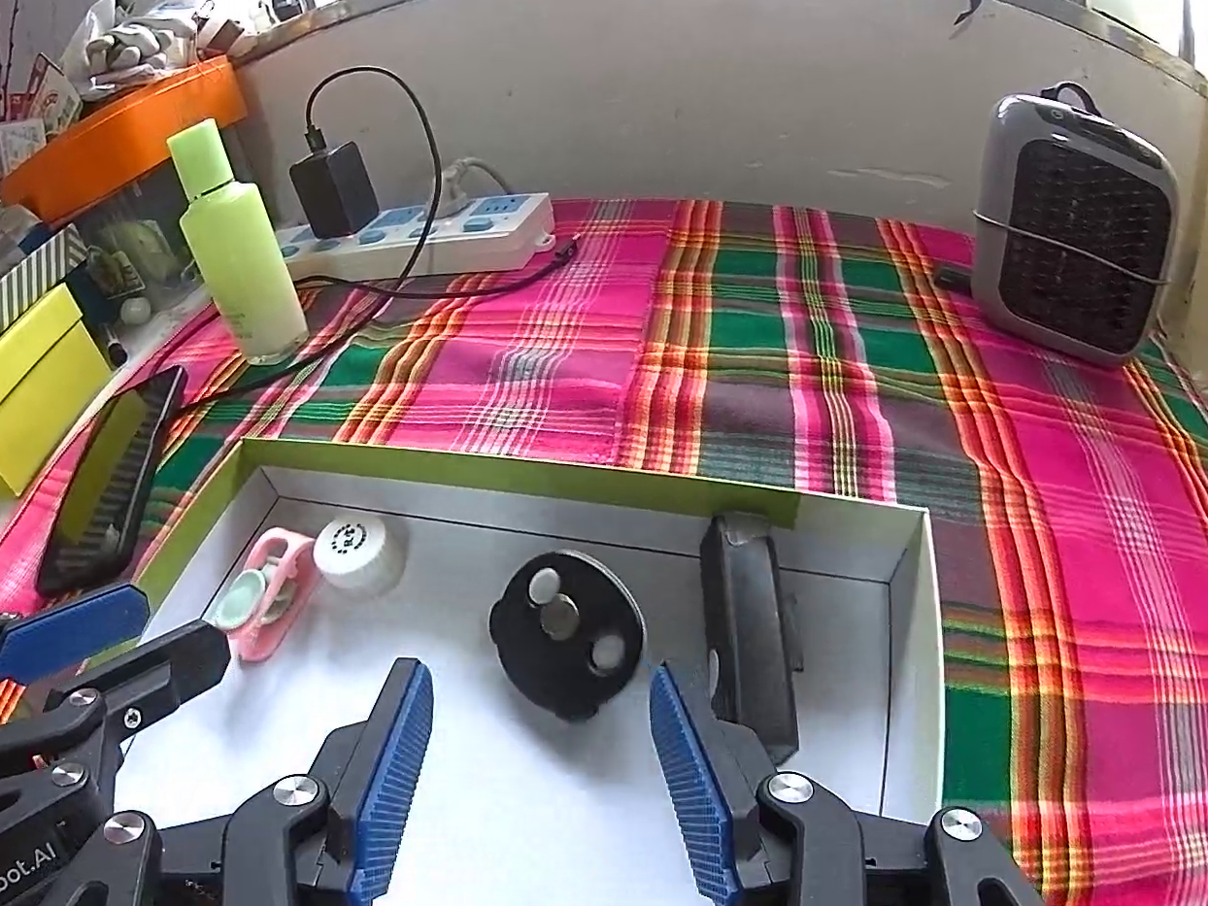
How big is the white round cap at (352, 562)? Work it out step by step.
Actual span ≈ 2.6 cm
Opposite edges: (331, 584), (388, 527)
Span in pixels = √((388 − 331)² + (584 − 527)²) = 81 px
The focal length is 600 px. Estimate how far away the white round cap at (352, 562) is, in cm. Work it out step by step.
Distance from the camera = focal length × actual span / span in pixels = 600 × 2.6 / 81 = 19.3 cm
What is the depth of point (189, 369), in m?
0.36
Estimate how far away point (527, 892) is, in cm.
13.0
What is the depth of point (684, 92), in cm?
37.9
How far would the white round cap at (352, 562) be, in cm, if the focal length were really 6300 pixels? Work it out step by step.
Distance from the camera = focal length × actual span / span in pixels = 6300 × 2.6 / 81 = 202.2 cm
